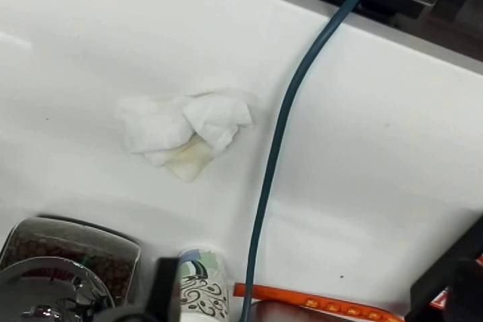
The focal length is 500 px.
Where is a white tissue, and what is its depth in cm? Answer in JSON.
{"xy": [162, 120], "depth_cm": 47.3}
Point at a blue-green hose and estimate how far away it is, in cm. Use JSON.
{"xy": [352, 1], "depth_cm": 40.0}
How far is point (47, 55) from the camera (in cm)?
44.0
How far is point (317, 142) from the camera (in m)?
0.479
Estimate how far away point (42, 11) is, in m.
0.416
